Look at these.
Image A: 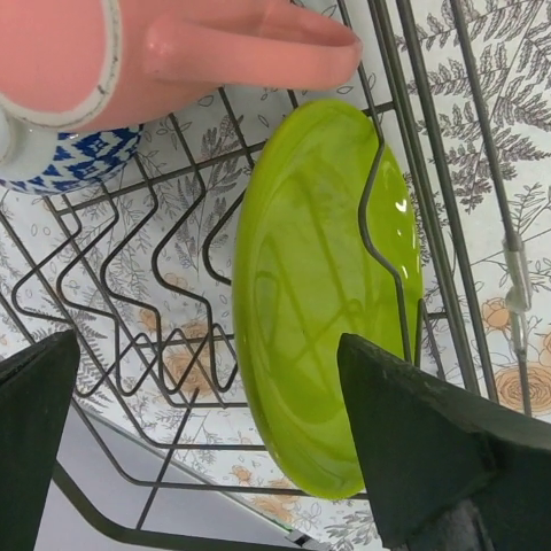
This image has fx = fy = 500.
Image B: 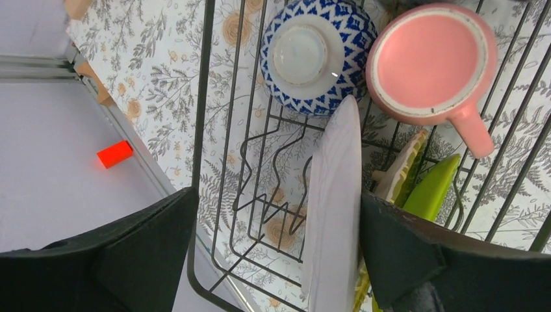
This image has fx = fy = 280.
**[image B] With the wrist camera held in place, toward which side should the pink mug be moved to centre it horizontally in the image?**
left

